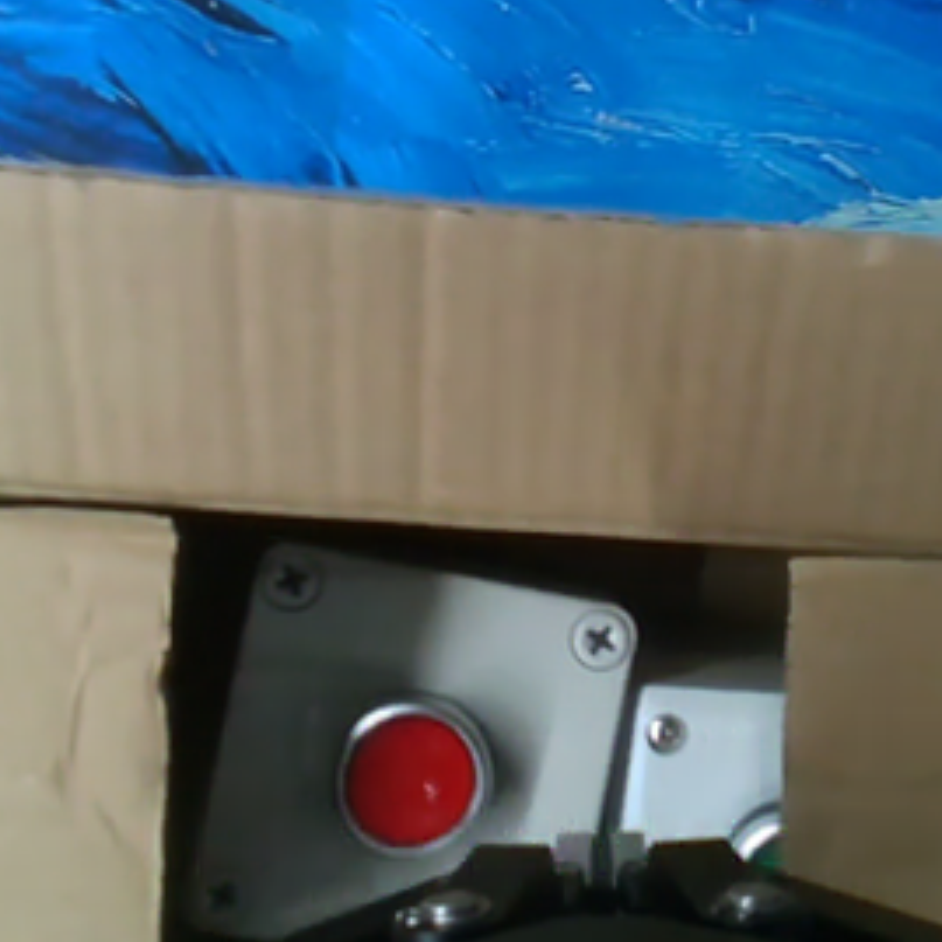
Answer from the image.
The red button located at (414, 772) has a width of 2.4 centimetres.
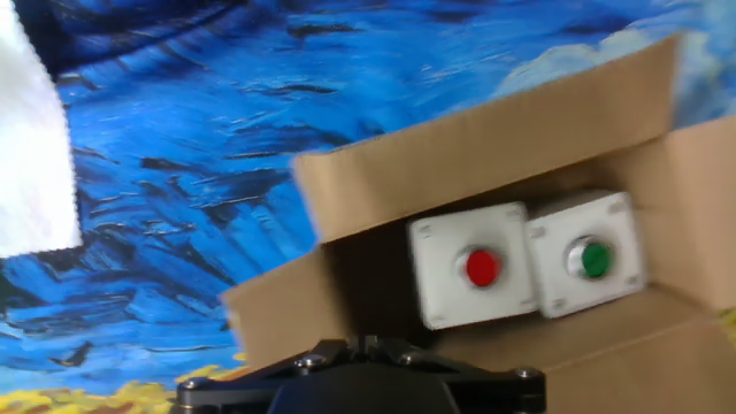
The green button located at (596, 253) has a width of 1.9 centimetres.
